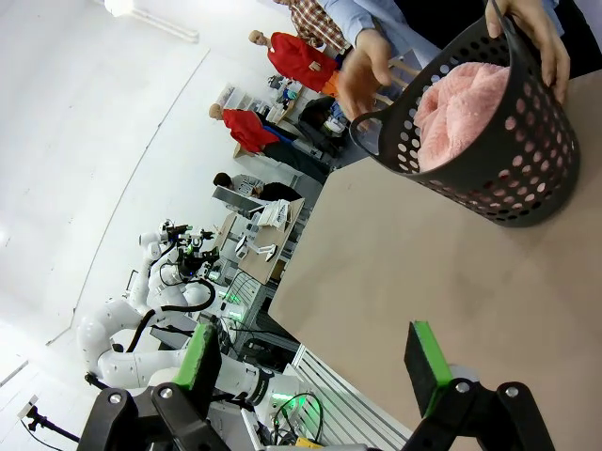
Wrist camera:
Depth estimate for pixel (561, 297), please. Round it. roughly 31 cm
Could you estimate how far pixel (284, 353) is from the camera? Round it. roughly 238 cm
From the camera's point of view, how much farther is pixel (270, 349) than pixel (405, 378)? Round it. roughly 186 cm
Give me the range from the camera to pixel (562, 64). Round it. roughly 28 cm
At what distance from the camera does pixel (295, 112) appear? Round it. roughly 365 cm
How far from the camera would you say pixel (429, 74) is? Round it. roughly 46 cm
